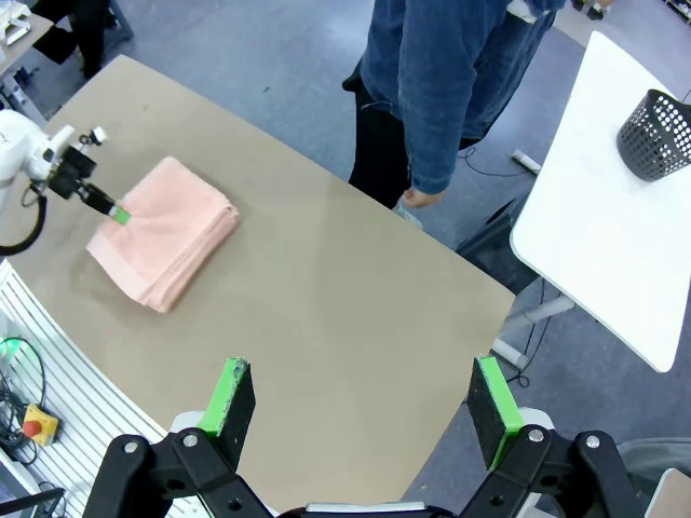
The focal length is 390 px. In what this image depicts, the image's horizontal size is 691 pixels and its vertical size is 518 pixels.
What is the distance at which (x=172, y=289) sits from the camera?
650 millimetres

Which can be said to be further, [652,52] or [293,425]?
[652,52]

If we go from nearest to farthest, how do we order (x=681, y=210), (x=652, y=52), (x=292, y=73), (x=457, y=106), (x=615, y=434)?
(x=457, y=106)
(x=681, y=210)
(x=615, y=434)
(x=292, y=73)
(x=652, y=52)

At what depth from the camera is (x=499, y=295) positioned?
754 millimetres

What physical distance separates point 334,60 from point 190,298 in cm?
183.3

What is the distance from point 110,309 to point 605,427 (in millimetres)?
2093

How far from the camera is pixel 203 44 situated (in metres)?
1.999

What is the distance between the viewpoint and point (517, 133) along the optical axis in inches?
80.50

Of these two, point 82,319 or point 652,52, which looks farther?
point 652,52

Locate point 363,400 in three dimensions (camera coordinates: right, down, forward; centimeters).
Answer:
(2.9, 23.9, 66.6)

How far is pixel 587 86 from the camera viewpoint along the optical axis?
102.2 centimetres

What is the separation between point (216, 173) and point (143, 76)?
40.3cm

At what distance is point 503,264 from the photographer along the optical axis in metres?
1.526

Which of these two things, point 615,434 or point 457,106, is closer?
point 457,106

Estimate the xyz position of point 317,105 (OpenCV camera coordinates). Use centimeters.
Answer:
(-15.2, -83.7, 190.6)

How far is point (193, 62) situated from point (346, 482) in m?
2.253

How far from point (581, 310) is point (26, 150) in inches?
85.02

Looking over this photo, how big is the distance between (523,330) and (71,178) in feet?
5.758

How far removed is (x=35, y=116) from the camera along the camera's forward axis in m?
1.464

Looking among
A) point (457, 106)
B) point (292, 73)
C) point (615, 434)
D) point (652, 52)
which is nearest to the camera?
point (457, 106)

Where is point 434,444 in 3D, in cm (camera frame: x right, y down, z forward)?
(16.0, 32.6, 65.4)

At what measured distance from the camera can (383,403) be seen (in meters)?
0.668

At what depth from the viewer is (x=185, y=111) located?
810mm
